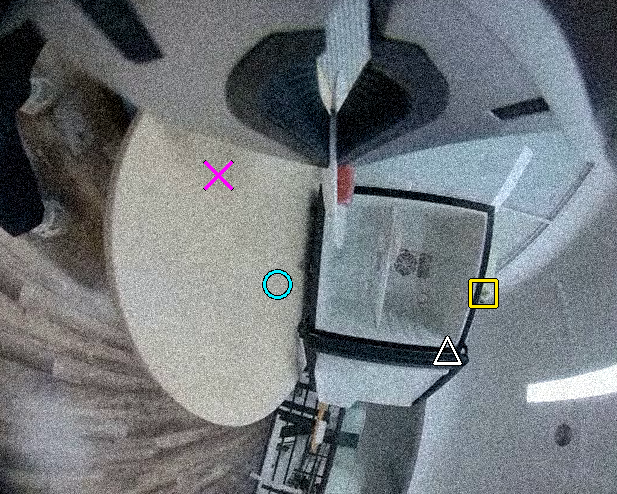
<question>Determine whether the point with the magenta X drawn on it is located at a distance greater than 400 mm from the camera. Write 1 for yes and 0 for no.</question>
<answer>0</answer>
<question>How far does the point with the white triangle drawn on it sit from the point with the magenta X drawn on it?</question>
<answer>Around 637 mm.</answer>
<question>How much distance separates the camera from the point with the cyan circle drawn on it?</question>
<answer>Around 357 mm.</answer>
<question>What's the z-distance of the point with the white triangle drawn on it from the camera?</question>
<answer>Around 373 mm.</answer>
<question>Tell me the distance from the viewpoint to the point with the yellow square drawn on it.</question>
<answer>Around 355 mm.</answer>
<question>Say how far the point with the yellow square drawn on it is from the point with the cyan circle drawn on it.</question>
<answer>Around 550 mm.</answer>
